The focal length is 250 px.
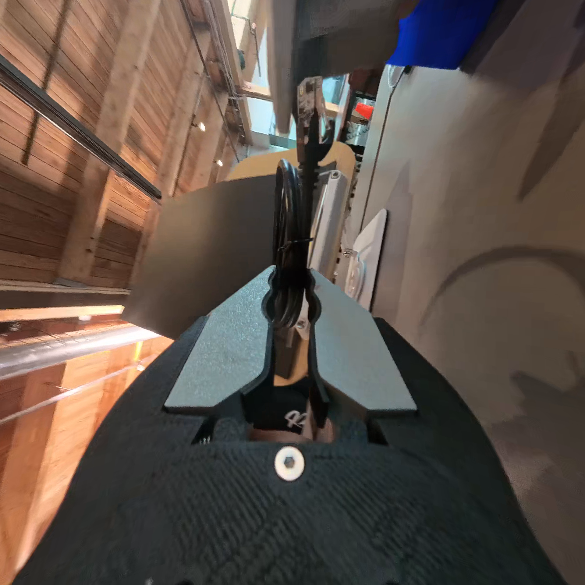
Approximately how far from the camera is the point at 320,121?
0.399 feet

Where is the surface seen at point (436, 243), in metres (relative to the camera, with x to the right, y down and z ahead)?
(0.123, -0.041, 0.209)

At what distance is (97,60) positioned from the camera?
2.669 metres

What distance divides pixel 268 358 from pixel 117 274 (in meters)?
4.471

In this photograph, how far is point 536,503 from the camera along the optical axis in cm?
9.6

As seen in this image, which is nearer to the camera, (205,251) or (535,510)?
(535,510)

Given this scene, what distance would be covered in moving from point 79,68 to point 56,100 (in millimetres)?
470

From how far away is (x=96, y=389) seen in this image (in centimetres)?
376.9

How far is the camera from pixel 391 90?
1.708 feet

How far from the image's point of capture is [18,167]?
217.6 centimetres

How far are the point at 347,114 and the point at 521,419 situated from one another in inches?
117.42

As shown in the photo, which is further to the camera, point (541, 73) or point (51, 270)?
point (51, 270)

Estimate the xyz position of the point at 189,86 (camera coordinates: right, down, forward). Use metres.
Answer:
(-1.741, -3.474, 4.130)

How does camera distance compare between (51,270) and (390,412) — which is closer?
(390,412)

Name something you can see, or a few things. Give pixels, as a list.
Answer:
- coiled black cable (289, 221)

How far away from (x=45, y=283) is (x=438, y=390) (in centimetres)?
365.5

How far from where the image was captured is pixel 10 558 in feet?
8.629

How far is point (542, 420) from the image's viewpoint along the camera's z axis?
101 millimetres
